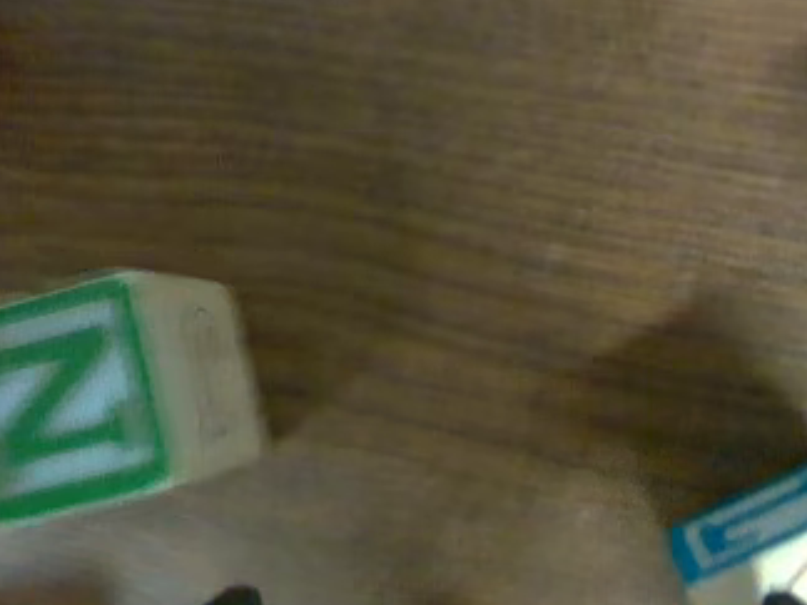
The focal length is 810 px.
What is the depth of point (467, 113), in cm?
14.0
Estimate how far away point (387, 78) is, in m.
0.142
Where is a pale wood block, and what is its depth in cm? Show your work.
Location: (100, 367)
Edge pixels: (75, 285), (131, 500)
Size in the image = √((131 − 75)² + (500 − 285)²) = 222 px
Real size ≈ 3.1 cm
Depth = focal length × real size ÷ size in the image = 810 × 3.1 ÷ 222 = 11.3 cm
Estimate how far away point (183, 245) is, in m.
0.144
